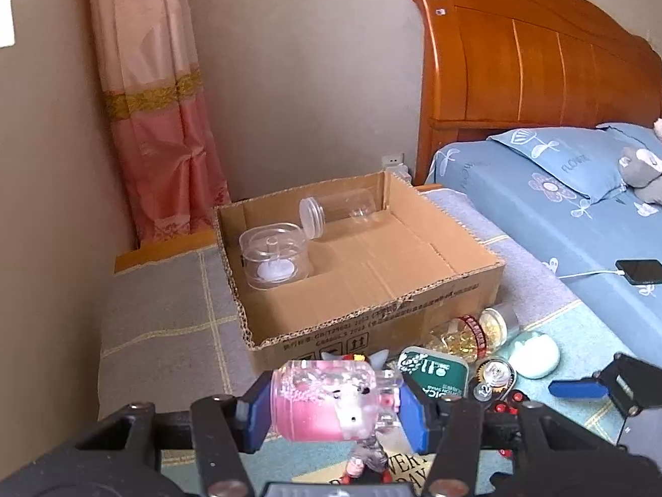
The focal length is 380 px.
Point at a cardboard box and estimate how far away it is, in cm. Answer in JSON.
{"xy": [391, 278], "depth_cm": 41.5}
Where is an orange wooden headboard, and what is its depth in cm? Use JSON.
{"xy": [512, 55], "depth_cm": 100.2}
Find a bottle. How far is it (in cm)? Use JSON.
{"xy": [469, 338], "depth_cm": 32.1}
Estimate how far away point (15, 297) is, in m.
0.273
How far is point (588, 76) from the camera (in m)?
1.130
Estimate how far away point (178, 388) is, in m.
0.326
